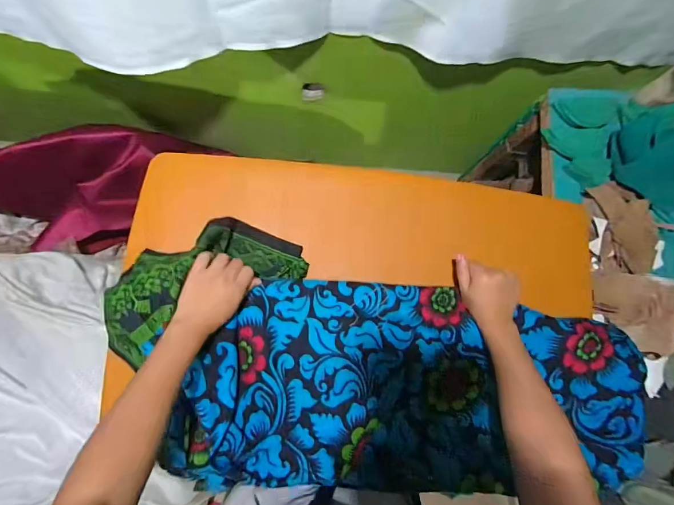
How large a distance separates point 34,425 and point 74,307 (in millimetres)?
219

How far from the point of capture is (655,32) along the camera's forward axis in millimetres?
702

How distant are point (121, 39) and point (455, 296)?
710mm

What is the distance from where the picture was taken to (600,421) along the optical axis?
521 millimetres

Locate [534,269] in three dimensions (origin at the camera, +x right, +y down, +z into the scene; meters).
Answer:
(0.374, 0.034, 0.675)

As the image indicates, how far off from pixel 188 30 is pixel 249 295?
503 mm

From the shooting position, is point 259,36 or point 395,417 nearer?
point 395,417

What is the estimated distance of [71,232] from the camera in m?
0.911

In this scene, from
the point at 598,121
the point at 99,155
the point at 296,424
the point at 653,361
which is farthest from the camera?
the point at 99,155

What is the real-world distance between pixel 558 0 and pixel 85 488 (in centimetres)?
93.6

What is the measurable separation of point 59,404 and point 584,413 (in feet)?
2.795

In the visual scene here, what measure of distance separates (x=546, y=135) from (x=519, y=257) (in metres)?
0.290

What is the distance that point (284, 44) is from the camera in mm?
743

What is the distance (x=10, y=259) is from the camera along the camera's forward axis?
71.5 cm

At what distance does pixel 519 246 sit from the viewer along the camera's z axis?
68.8 cm

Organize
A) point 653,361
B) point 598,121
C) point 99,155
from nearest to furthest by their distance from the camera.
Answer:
point 653,361, point 598,121, point 99,155

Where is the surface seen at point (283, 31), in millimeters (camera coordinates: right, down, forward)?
(-104, -422, 713)

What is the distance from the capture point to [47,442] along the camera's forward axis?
56.6 centimetres

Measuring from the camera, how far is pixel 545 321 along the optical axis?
52.1cm

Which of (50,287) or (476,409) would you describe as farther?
(50,287)

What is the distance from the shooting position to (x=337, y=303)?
0.507m

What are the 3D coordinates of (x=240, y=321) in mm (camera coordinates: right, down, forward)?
(-137, 99, 497)

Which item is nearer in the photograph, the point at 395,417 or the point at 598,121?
the point at 395,417
